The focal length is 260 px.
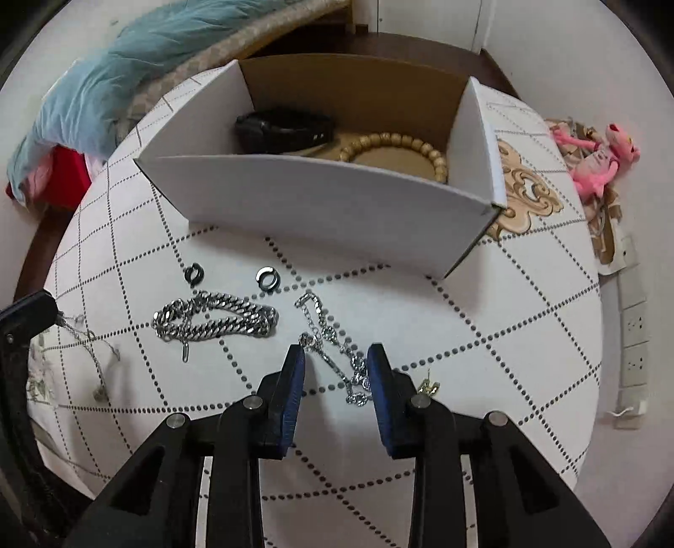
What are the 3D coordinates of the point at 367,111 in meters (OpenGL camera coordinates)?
(0.025, 0.134, -0.165)

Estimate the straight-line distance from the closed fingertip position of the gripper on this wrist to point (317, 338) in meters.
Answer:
0.01

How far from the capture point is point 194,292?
14.8cm

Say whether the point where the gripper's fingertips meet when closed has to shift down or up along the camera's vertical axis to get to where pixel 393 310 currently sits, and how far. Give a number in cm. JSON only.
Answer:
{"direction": "up", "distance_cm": 2.4}

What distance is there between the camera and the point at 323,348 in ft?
0.44

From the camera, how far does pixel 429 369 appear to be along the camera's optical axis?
126 millimetres

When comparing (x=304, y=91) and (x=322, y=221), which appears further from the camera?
(x=304, y=91)

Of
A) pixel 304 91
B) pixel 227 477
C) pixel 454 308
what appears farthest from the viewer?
pixel 304 91

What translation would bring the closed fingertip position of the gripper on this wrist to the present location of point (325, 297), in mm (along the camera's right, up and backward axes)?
(-6, 30, -13)

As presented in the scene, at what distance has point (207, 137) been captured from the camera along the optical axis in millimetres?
149

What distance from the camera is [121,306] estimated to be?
0.15 m

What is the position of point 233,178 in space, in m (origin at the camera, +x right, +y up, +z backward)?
(-0.046, 0.049, -0.104)

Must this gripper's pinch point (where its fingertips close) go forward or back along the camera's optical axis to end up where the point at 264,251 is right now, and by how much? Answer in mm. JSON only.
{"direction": "forward", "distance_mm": 25}

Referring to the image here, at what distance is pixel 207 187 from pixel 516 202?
0.21m

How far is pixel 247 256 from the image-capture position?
6.07 inches

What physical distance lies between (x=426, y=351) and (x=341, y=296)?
55 millimetres

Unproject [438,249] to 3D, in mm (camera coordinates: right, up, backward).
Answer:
(48, 17, -114)

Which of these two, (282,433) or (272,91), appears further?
(272,91)

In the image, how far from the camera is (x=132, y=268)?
6.23 inches

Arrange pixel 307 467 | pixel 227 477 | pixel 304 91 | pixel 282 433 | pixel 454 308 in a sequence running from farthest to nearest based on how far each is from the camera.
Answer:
pixel 304 91
pixel 454 308
pixel 307 467
pixel 282 433
pixel 227 477

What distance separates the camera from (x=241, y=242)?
0.16m

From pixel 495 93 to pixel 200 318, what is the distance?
0.41 m

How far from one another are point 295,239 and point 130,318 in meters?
0.13

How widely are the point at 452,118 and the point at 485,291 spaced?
126 millimetres

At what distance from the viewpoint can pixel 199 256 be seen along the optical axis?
0.16 meters

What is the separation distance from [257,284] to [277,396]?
7.8 cm

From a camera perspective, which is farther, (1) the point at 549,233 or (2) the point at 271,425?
(1) the point at 549,233
